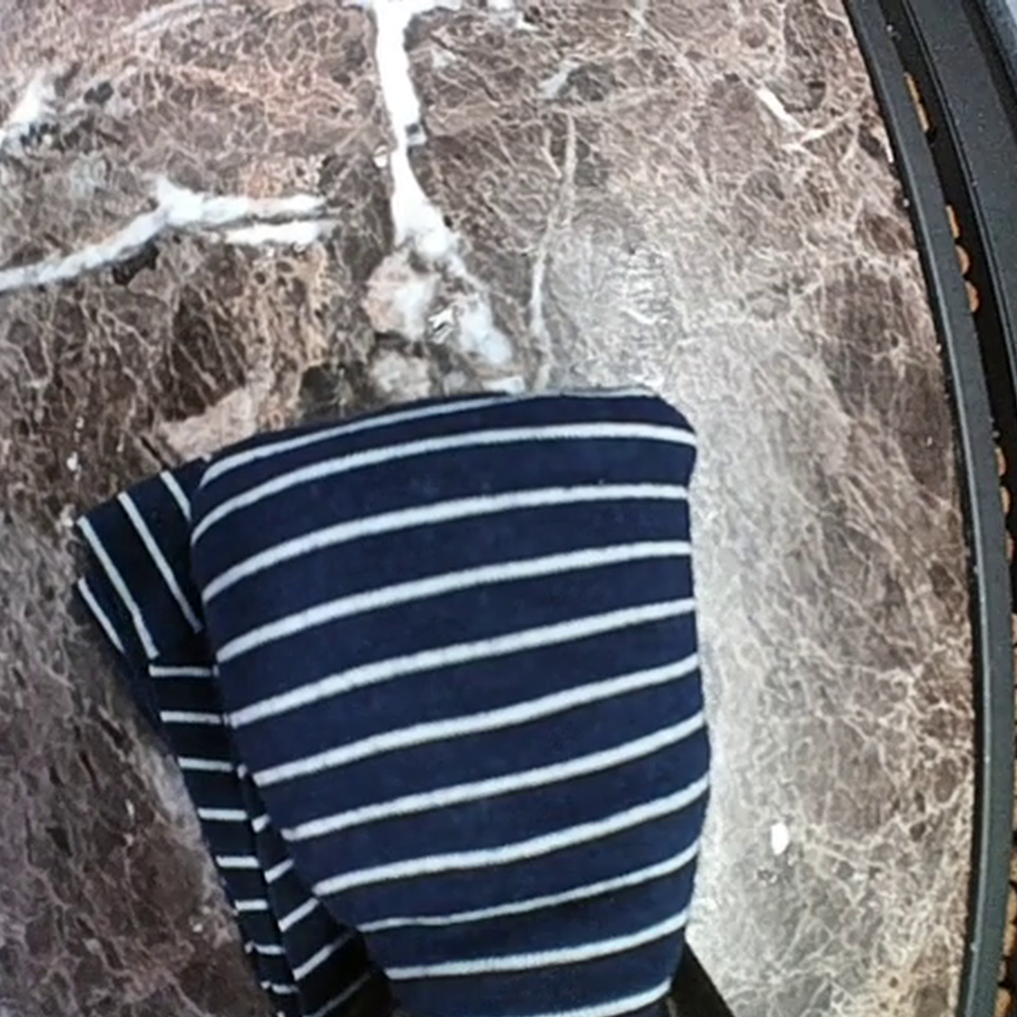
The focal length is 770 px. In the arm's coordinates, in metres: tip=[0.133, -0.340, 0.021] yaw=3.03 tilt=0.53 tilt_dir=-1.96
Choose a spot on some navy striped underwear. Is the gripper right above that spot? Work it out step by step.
Navy striped underwear: at (400, 629)
Spot straight below the gripper: (522, 911)
Gap right in the image ~ -0.016 m
Gap up in the image ~ 0.043 m
Image right, in the arm's axes = (cos(yaw), sin(yaw)) = (cos(3.03), sin(3.03)) = (-0.994, 0.111)
Image up, in the arm's axes = (-sin(yaw), cos(yaw)) = (-0.111, -0.994)
Move = gap right * image right + gap up * image up = -0.016 * (-0.994, 0.111) + 0.043 * (-0.111, -0.994) = (0.011, -0.045) m
Goal = tip + move = (0.133, -0.340) + (0.011, -0.045) = (0.144, -0.385) m
Distance to move = sqrt(0.011**2 + (-0.045)**2) = 0.046 m
Lined up (within 0.02 m)? 0.046 >= 0.02, so no
